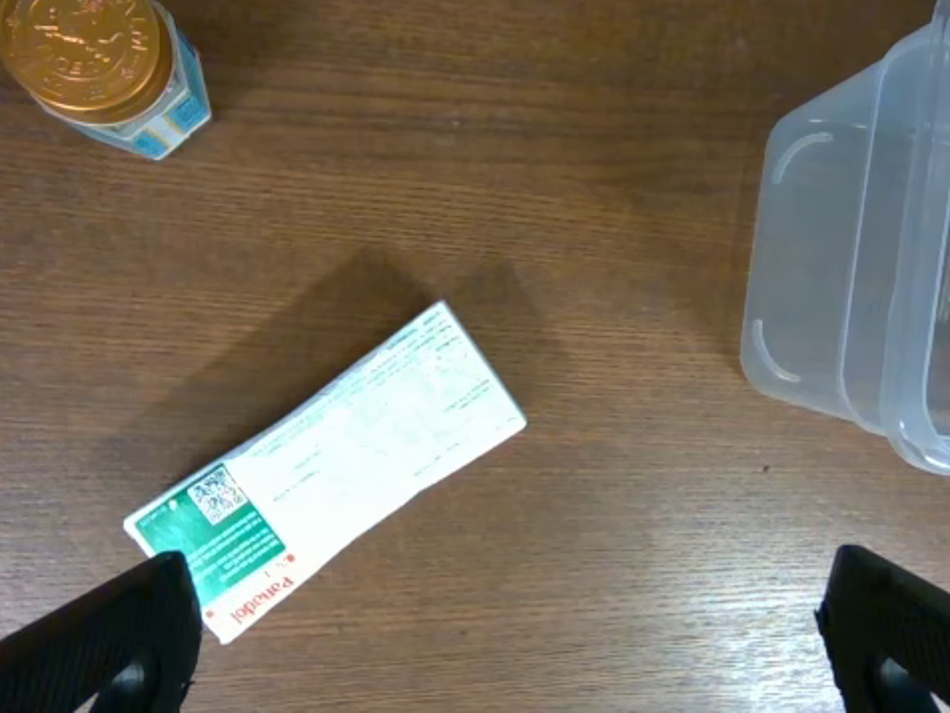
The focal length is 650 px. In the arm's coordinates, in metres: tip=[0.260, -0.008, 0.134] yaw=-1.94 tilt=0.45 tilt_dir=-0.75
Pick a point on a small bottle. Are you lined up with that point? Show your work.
Small bottle: at (100, 56)
Going straight down, the gripper lands at: (451, 444)
Error right in the image ≈ -0.092 m
Error up in the image ≈ 0.106 m
Image right, in the arm's axes = (cos(yaw), sin(yaw)) = (cos(-1.94), sin(-1.94)) = (-0.361, -0.933)
Image up, in the arm's axes = (-sin(yaw), cos(yaw)) = (0.933, -0.361)
Move = error right × image right + error up × image up = -0.092 × (-0.361, -0.933) + 0.106 × (0.933, -0.361) = (0.132, 0.048) m
Goal = tip + move = (0.260, -0.008) + (0.132, 0.048) = (0.392, 0.040) m
Distance to move = √(0.132² + 0.048²) = 0.140 m
Lined up (within 0.02 m)? 0.140 ≥ 0.02, so no
